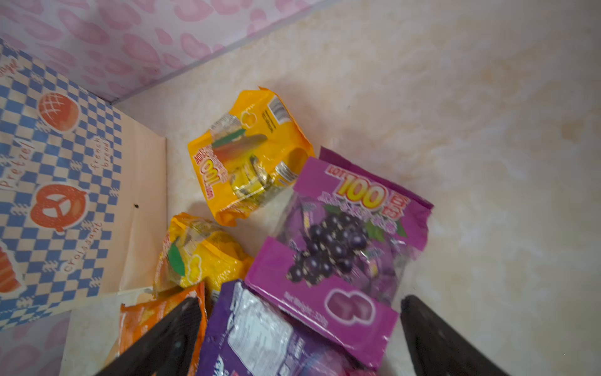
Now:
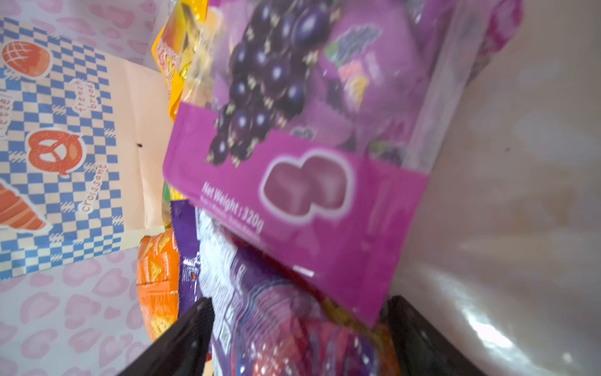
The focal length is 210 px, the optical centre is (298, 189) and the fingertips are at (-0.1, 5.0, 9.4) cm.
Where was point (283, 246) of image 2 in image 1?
[339, 334]
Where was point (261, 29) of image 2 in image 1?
[331, 226]
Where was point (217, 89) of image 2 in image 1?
[297, 239]
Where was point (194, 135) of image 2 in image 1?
[276, 259]
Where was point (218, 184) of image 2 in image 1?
[296, 294]
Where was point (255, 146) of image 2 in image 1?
[322, 279]
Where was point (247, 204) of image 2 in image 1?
[316, 310]
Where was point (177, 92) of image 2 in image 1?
[225, 197]
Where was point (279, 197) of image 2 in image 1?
[336, 310]
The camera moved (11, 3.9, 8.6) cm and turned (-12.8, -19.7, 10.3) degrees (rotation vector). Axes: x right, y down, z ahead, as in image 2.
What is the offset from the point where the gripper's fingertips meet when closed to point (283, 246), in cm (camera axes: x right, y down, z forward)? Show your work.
Same point in image 1: (339, 334)
Lens distortion: small
With the camera's turn undone = (339, 334) rotated by (12.8, 19.7, -10.3) degrees = (436, 273)
Disparity in x = 436 - 283 = 153 px
Pixels from centre = 436 - 298 = 138 px
Depth = (focal length * move right - pixels from centre * move ahead) / disparity = (210 * 11 - 138 * 8.6) / 153 = (2310 - 1186.8) / 153 = 1123.2 / 153 = 7.3 cm
Right of the camera = (x - centre x) * depth / focal length = (283 - 298) * 7.3 / 210 = -0.5 cm
Down from the camera = (y - centre y) * depth / focal length = (246 - 189) * 7.3 / 210 = 2.0 cm
From the fingertips = (right, down, depth) - fingertips = (-0.5, 2.0, 7.3) - (-0.1, 5.0, 9.4) = (-0.4, -3.0, -2.1) cm
Is that point where the fingertips would close? no
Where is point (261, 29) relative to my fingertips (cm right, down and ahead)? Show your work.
Same point in image 1: (331, 226)
Lens distortion: small
With the camera's turn undone = (331, 226) rotated by (12.8, 19.7, -10.3) degrees = (414, 166)
Disparity in x = 414 - 261 = 153 px
Pixels from centre = 414 - 298 = 116 px
Depth = (focal length * move right - pixels from centre * move ahead) / disparity = (210 * 11 - 116 * 8.6) / 153 = (2310 - 997.6) / 153 = 1312.4 / 153 = 8.6 cm
Right of the camera: about -1.5 cm
Down from the camera: about -6.1 cm
From the fingertips = (right, down, depth) - fingertips = (-1.5, -6.1, 8.6) - (-0.1, 5.0, 9.4) = (-1.4, -11.1, -0.8) cm
Is that point where the fingertips would close? no
